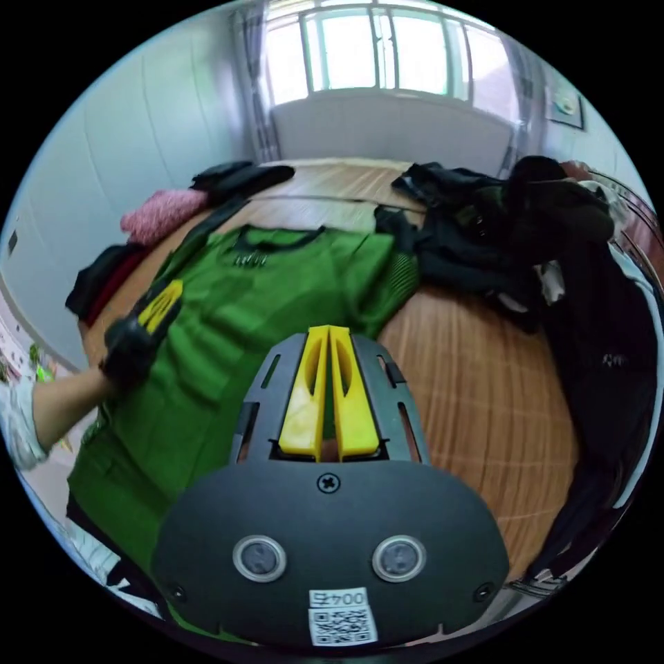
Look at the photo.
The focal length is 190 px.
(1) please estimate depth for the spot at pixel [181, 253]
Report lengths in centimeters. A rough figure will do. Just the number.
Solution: 39
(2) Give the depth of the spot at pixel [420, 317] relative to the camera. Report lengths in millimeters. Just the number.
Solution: 286
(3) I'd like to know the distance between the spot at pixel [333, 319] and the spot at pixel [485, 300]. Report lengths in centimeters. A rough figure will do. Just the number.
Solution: 29
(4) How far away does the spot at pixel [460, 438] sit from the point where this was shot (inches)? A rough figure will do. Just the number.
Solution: 7
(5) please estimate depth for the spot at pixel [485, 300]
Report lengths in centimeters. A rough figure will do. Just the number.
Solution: 30
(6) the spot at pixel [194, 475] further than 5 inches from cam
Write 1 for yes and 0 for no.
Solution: 1
